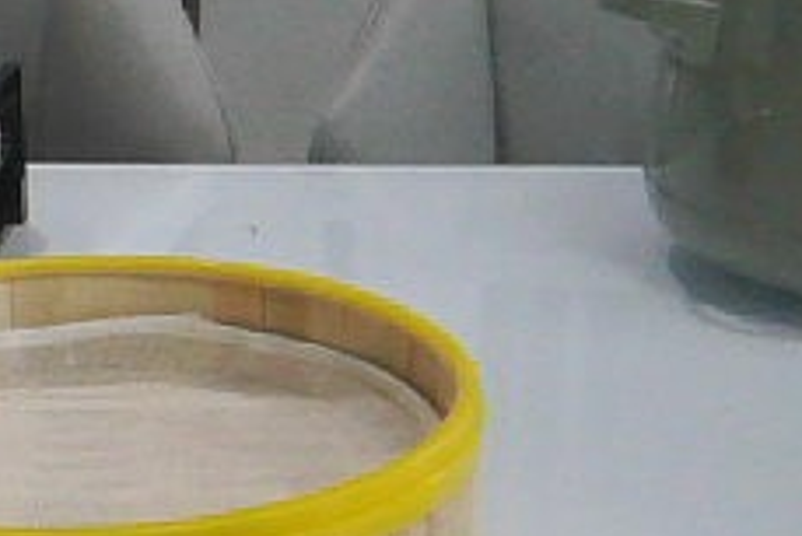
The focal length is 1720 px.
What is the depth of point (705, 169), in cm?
71.1
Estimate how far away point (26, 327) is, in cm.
57.5
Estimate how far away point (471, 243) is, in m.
0.84
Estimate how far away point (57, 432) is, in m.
0.54
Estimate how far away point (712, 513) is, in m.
0.55
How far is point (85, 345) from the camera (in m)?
0.58
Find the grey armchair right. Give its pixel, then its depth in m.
(495, 19), 1.083 m
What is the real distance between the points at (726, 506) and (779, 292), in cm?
18.6
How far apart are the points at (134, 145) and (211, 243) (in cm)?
17.5
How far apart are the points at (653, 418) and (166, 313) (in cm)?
18.6
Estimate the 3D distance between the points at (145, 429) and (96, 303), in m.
0.06
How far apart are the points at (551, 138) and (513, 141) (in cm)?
2.4
